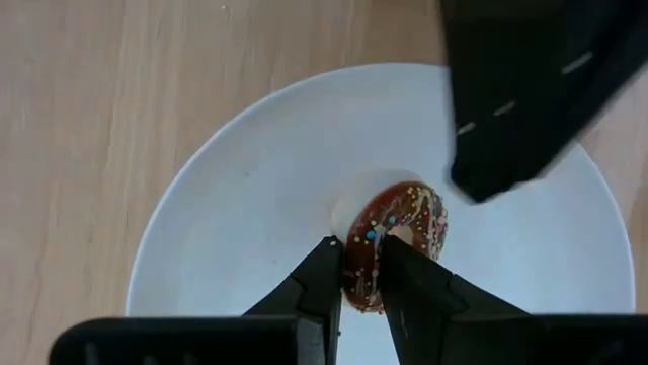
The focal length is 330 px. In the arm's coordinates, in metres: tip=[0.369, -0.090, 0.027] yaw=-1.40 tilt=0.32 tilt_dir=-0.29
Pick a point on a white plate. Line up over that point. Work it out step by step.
White plate: at (233, 203)
Going straight down, the gripper lands at: (356, 242)
Offset right in the picture: about -0.043 m
Offset up in the picture: about 0.011 m
Picture right, in the arm's axes = (cos(yaw), sin(yaw)) = (cos(-1.40), sin(-1.40)) = (0.170, -0.985)
Picture up, in the arm's axes = (-sin(yaw), cos(yaw)) = (0.985, 0.170)
Move = offset right * picture right + offset up * picture up = -0.043 * (0.170, -0.985) + 0.011 * (0.985, 0.170) = (0.004, 0.044) m
New position = tip + move = (0.369, -0.090) + (0.004, 0.044) = (0.373, -0.046) m
Length of the move = sqrt(0.004^2 + 0.044^2) = 0.044 m
Already lined up (within 0.02 m)? 0.044 >= 0.02, so no
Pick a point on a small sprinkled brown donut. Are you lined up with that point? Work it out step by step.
Small sprinkled brown donut: at (399, 207)
Going straight down, the gripper lands at: (356, 242)
Offset right in the picture: about 0.011 m
Offset up in the picture: about 0.012 m
Picture right, in the arm's axes = (cos(yaw), sin(yaw)) = (cos(-1.40), sin(-1.40)) = (0.170, -0.985)
Picture up, in the arm's axes = (-sin(yaw), cos(yaw)) = (0.985, 0.170)
Move = offset right * picture right + offset up * picture up = 0.011 * (0.170, -0.985) + 0.012 * (0.985, 0.170) = (0.014, -0.009) m
New position = tip + move = (0.369, -0.090) + (0.014, -0.009) = (0.383, -0.099) m
Length of the move = sqrt(0.014^2 + (-0.009)^2) = 0.017 m
Lined up (within 0.02 m)? 0.017 < 0.02, so yes
